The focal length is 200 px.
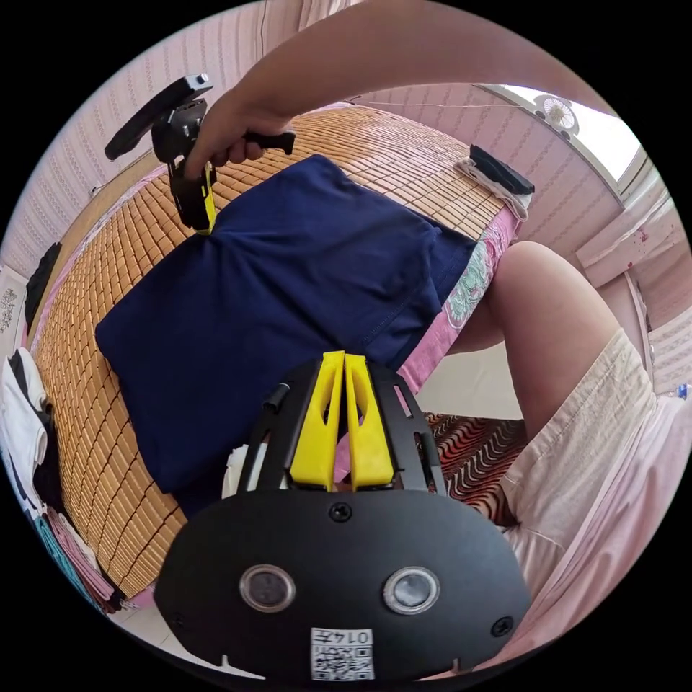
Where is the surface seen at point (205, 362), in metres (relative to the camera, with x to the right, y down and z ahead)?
(-0.140, 0.008, 0.169)

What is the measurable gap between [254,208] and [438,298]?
0.274 meters

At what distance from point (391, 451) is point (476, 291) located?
0.933 ft

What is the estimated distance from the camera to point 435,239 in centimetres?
23.5

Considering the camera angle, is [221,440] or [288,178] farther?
[288,178]

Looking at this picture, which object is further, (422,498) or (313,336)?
(313,336)

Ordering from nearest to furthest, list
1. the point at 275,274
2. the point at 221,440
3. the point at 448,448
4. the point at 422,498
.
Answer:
the point at 422,498, the point at 221,440, the point at 275,274, the point at 448,448

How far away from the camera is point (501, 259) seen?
0.278 metres

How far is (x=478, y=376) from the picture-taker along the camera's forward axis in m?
1.008

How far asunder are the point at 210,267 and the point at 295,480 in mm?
248

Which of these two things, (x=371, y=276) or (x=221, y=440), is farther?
(x=371, y=276)

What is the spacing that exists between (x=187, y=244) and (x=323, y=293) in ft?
0.699

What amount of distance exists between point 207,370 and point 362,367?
0.154 m

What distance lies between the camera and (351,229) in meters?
0.222

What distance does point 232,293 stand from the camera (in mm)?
189

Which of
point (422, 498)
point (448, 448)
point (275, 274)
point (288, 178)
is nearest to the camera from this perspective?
point (422, 498)

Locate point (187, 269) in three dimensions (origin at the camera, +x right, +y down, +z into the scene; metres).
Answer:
(-0.203, -0.106, 0.194)

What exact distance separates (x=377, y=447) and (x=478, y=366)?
1.197 m

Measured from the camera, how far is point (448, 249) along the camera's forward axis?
0.777ft

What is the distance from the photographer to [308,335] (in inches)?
7.20

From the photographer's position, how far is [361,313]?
0.193 metres

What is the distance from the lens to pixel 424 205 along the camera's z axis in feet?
0.864

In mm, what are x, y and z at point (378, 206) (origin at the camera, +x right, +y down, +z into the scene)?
(41, -206, 240)
